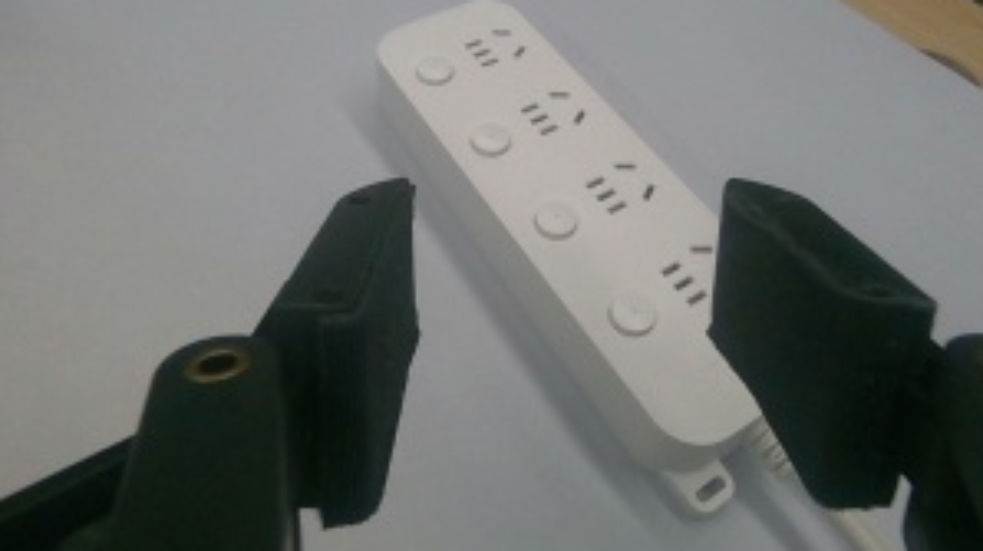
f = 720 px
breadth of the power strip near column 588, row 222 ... 7 centimeters
